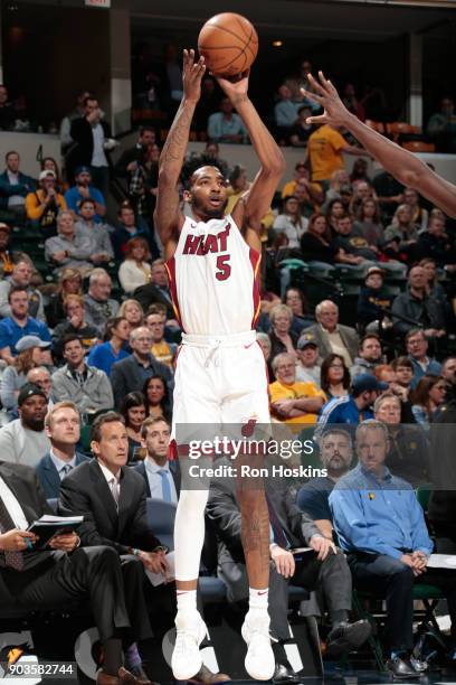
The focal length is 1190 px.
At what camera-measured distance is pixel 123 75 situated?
19.7m

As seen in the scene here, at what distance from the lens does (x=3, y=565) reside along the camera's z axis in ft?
22.6

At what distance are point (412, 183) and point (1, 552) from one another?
12.0 feet

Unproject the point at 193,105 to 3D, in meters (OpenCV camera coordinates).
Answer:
(-0.17, -1.16, 5.86)

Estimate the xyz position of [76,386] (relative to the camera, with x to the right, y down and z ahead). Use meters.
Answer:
(-1.28, 0.37, 10.09)

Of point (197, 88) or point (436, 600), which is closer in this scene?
point (197, 88)

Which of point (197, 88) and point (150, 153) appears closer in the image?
point (197, 88)

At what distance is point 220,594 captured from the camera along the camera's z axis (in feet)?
24.0

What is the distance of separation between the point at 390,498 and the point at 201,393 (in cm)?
253

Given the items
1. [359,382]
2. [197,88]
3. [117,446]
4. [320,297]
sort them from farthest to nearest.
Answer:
1. [320,297]
2. [359,382]
3. [117,446]
4. [197,88]

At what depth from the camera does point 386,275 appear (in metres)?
15.1

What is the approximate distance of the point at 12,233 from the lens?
48.1 ft

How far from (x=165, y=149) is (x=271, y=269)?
28.3 ft

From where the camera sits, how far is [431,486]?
8.71 meters

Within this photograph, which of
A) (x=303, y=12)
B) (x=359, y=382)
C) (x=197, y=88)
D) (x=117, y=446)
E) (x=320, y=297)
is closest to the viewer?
(x=197, y=88)

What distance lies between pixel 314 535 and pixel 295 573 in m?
0.27

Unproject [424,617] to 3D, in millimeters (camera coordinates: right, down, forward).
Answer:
(1358, 1900, 8242)

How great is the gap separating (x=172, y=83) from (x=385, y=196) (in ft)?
13.3

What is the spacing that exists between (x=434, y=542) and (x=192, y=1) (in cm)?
1327

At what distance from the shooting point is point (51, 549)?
698 centimetres

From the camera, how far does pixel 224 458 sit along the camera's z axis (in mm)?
6484

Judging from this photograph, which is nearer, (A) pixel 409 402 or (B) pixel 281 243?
(A) pixel 409 402

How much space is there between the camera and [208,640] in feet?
23.8
